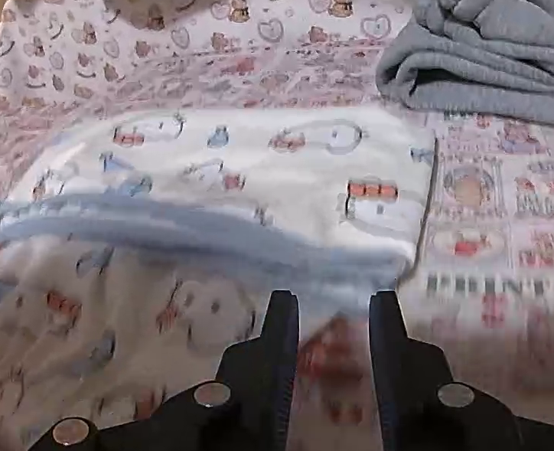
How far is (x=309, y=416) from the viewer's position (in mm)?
161

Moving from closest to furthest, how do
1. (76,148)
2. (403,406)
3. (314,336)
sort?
(403,406), (314,336), (76,148)

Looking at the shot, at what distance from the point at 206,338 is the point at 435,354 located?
10.1 cm

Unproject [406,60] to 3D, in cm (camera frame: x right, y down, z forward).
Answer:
(9.1, -11.7, 31.2)

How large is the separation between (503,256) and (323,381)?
9.8cm

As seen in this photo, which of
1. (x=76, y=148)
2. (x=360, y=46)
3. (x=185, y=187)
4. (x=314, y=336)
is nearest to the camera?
(x=314, y=336)

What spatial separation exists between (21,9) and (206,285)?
716 millimetres

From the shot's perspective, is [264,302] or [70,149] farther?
[70,149]

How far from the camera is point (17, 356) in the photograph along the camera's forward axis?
0.567 feet

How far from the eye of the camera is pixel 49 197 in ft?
0.86

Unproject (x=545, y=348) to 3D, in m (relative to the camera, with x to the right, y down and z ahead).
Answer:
(0.098, 0.048, 0.151)

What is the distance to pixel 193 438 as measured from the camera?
7.0cm

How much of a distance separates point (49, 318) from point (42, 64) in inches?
26.38

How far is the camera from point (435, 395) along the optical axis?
0.252ft

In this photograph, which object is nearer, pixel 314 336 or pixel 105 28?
pixel 314 336

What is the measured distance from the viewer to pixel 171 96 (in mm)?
439

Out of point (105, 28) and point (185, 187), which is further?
point (105, 28)

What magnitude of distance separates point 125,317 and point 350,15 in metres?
0.45

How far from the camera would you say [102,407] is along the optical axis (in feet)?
0.49

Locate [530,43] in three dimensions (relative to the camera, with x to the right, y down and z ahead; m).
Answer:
(0.168, -0.120, 0.264)

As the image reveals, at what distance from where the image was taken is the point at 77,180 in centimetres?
26.2

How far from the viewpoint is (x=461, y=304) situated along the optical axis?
178 millimetres

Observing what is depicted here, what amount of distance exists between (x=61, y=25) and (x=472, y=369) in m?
0.73
